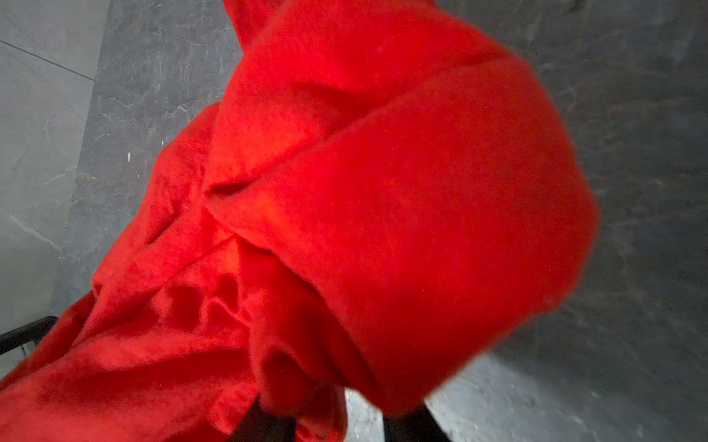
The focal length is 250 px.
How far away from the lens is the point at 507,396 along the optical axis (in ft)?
0.357

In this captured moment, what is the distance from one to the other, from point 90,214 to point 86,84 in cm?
22.3

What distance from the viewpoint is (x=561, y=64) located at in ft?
0.346

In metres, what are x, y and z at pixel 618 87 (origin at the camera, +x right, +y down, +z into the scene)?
(0.110, -0.049, 0.097)

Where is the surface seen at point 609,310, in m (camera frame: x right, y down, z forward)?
(0.104, 0.032, 0.095)

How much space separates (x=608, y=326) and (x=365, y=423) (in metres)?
0.102

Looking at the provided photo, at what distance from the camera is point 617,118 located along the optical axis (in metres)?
0.097

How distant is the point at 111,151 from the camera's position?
310 mm

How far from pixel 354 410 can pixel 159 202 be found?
0.149 metres

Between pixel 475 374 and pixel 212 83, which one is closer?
pixel 475 374

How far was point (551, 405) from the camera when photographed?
0.334 ft

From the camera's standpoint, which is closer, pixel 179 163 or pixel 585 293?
pixel 585 293

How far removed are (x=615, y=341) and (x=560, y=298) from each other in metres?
0.021

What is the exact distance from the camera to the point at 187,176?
0.118m

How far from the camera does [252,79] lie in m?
0.103

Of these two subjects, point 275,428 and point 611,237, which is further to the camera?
point 611,237

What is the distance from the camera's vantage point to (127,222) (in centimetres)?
28.1
